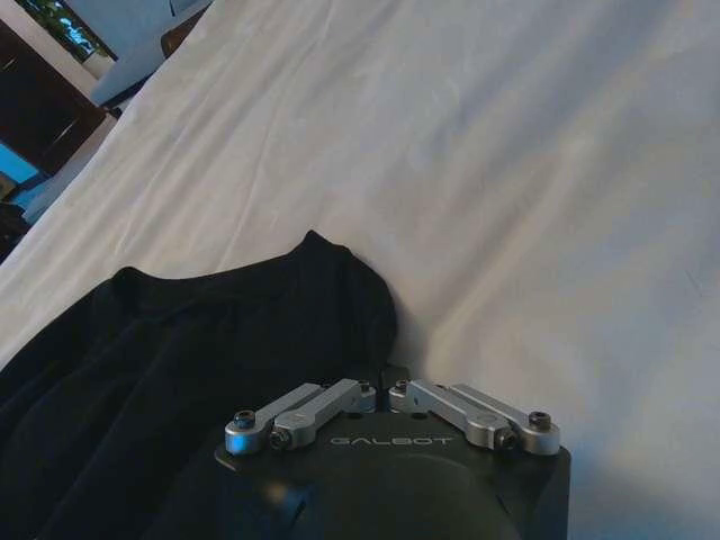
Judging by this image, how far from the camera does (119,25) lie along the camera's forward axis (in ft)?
11.756

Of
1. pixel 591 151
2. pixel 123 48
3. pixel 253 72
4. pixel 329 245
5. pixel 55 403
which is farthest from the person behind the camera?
pixel 123 48

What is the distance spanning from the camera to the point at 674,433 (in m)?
0.134

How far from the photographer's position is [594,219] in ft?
0.624

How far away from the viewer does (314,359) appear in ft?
0.699

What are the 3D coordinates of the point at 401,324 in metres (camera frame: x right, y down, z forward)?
(0.022, 0.025, 0.211)

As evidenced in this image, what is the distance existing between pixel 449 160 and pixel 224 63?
53.2 cm

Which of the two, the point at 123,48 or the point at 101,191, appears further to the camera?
the point at 123,48

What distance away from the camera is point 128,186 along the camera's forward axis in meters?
0.547

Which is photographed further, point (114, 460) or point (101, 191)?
point (101, 191)

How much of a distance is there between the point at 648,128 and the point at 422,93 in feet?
0.494

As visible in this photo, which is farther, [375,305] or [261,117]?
[261,117]

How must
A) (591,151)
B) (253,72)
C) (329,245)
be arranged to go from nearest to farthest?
(591,151)
(329,245)
(253,72)

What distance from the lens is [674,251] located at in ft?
0.544

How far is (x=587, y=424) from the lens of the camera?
0.483 feet

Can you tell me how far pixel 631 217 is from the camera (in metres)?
0.182

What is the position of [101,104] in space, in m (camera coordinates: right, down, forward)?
(-1.920, -1.282, 3.317)

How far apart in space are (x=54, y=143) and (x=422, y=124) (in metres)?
4.943

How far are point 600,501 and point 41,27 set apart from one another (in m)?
5.722

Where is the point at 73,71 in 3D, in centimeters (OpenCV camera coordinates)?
(-281.9, -202.2, 438.1)

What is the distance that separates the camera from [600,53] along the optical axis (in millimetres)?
247

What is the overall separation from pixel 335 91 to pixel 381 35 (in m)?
0.083

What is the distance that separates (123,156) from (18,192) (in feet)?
15.293
